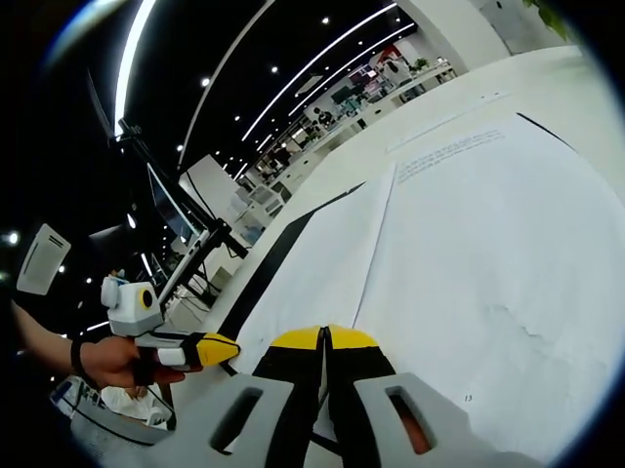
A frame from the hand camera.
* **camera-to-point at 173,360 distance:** 15 centimeters
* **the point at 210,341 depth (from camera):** 19 centimeters
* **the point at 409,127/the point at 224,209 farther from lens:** the point at 224,209
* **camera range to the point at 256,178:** 532 centimeters
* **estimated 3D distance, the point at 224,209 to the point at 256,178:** 162 centimeters
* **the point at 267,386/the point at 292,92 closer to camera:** the point at 267,386
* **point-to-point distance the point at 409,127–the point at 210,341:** 54 centimeters
